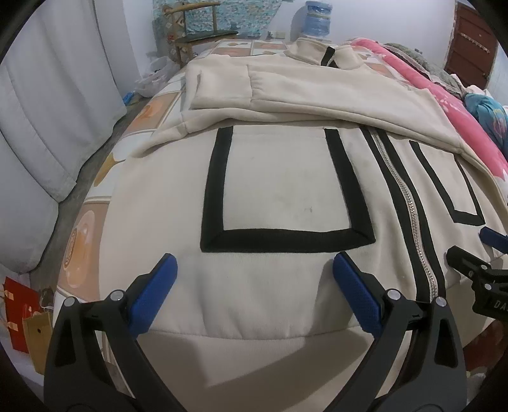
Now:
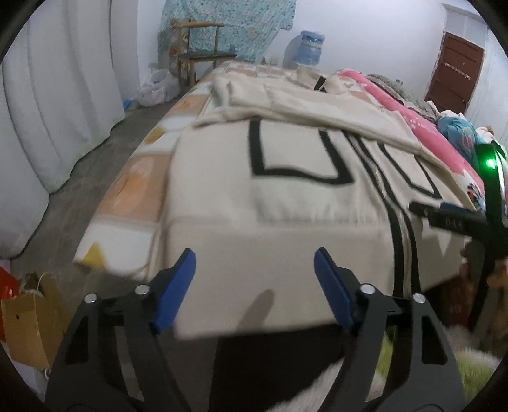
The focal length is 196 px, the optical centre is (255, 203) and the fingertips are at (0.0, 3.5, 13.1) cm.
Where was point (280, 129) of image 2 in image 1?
[264, 138]
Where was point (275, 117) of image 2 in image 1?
[258, 117]
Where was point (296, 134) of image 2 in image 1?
[289, 144]
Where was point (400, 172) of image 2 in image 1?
[440, 192]
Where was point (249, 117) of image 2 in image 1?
[220, 123]
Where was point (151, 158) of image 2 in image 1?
[93, 211]
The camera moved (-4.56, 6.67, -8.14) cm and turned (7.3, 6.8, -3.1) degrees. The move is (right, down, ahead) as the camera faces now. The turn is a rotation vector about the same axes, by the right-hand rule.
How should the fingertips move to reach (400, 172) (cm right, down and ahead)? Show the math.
In image 1: (440, 192)
Lens distortion: too large to triangulate
Estimated depth ≈ 24.3 cm
Right of the camera ≈ 22.7 cm
Down from the camera ≈ -4.9 cm
From the fingertips = (right, down, depth) - fingertips = (22.7, -4.9, 24.3) - (0.0, 3.5, 13.1) = (22.7, -8.4, 11.2) cm
Would the fingertips close on that exact spot? no
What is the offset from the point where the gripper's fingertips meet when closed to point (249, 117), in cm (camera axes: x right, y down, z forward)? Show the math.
In image 1: (220, 123)
Lens distortion: small
Without the rotation = (220, 123) rotated by (-7.3, -6.8, 3.1) degrees = (201, 147)
Disparity in x = 201 - 249 = -48 px
Pixels from centre = 201 - 255 = -54 px
Depth = (focal length × move right - pixels from centre × move ahead) / disparity = (196 × (-4.56) - (-54) × (-8.14)) / (-48) = (-893.76 - 439.56) / (-48) = -1333.32 / (-48) = 27.8 cm
Right of the camera ≈ -0.9 cm
Down from the camera ≈ -13.1 cm
From the fingertips = (right, down, depth) - fingertips = (-0.9, -13.1, 27.8) - (0.0, 3.5, 13.1) = (-0.9, -16.6, 14.7) cm
Would the fingertips close on that exact spot? no
